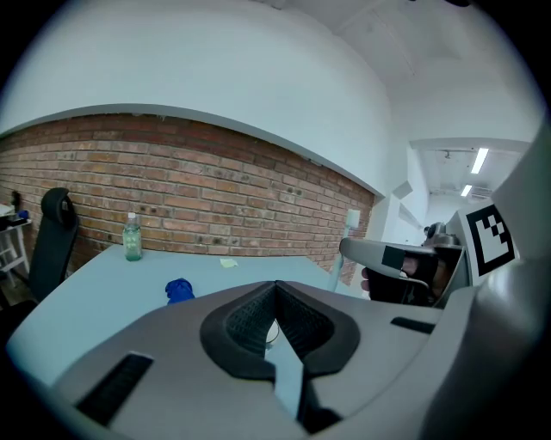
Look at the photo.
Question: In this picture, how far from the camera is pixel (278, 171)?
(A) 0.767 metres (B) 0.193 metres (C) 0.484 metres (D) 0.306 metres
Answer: A

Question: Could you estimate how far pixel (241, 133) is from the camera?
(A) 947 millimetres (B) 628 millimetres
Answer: B

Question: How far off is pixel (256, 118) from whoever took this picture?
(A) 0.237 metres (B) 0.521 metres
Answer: B

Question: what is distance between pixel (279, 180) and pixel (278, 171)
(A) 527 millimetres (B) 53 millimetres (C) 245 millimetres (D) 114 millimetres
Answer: B

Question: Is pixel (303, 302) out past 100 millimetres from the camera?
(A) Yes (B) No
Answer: B

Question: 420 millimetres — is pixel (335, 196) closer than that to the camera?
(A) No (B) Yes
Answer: A

